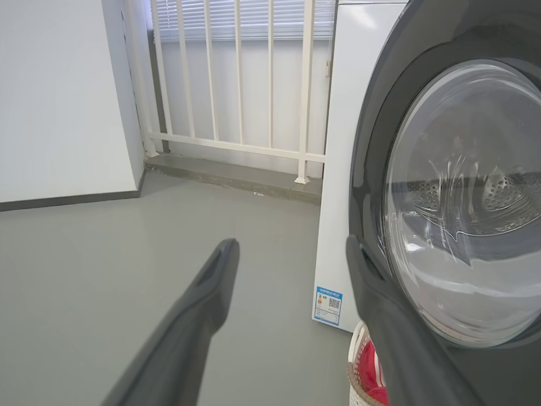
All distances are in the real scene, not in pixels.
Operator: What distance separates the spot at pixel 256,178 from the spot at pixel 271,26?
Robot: 0.72m
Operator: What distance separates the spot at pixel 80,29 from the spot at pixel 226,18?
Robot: 0.59m
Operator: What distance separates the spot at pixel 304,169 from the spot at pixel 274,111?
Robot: 0.33m
